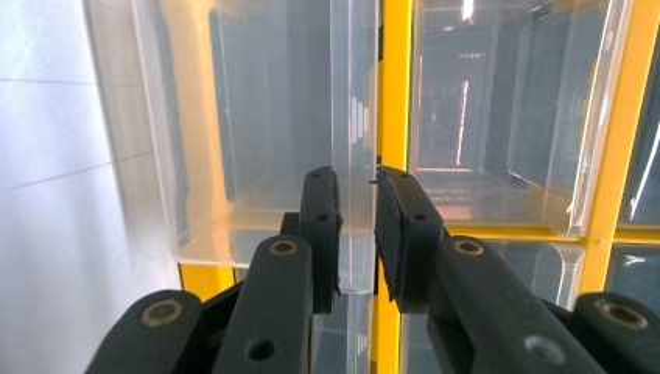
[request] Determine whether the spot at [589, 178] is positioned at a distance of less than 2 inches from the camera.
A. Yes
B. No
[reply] B
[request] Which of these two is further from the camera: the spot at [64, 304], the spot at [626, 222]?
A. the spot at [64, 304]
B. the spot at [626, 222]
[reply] B
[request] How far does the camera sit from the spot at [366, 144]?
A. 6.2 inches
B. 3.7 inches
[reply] B
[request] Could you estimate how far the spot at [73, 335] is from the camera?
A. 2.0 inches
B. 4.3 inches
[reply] B
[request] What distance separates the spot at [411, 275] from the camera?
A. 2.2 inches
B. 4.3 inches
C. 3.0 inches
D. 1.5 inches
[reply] C
